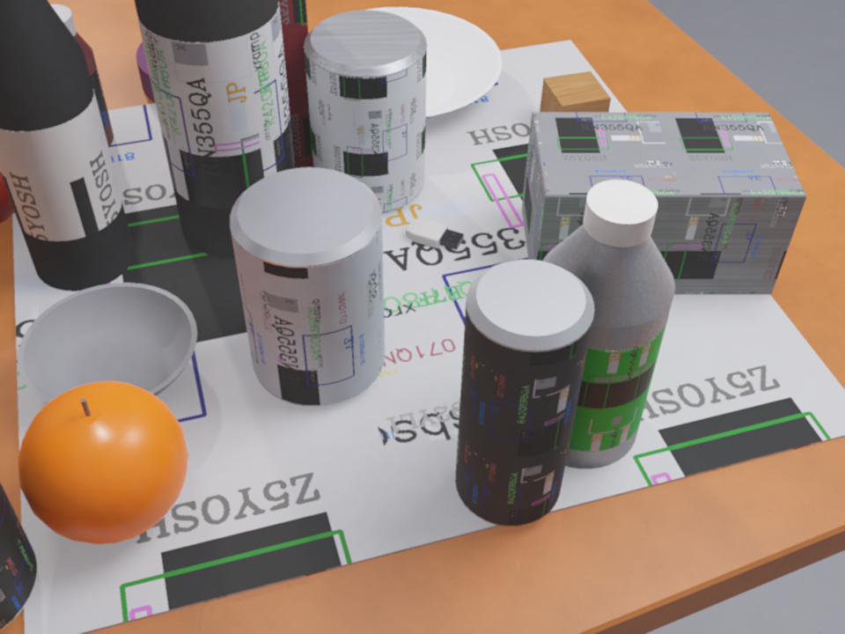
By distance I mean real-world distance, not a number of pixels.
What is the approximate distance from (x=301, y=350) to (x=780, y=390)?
26.5 centimetres

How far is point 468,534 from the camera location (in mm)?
489

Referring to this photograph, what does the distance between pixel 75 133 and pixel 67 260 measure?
0.278 feet

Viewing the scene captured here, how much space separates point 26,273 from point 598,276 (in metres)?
0.36

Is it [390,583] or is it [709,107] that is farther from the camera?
[709,107]

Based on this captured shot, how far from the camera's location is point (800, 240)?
0.65m

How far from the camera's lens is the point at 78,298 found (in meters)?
0.57

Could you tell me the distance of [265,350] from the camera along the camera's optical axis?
1.700 ft

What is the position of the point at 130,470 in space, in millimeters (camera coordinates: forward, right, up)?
(441, -128, -68)

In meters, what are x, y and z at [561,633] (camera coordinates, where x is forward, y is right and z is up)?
(0.454, 0.063, -0.143)

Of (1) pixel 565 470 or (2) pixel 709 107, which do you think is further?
(2) pixel 709 107

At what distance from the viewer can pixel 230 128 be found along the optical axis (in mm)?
557

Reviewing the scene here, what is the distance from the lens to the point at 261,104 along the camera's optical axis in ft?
1.83

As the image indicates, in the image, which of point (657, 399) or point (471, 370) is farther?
point (657, 399)

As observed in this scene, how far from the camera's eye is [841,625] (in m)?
1.37

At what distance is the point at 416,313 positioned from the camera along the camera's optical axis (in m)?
0.59

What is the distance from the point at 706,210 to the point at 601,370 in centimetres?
15.0
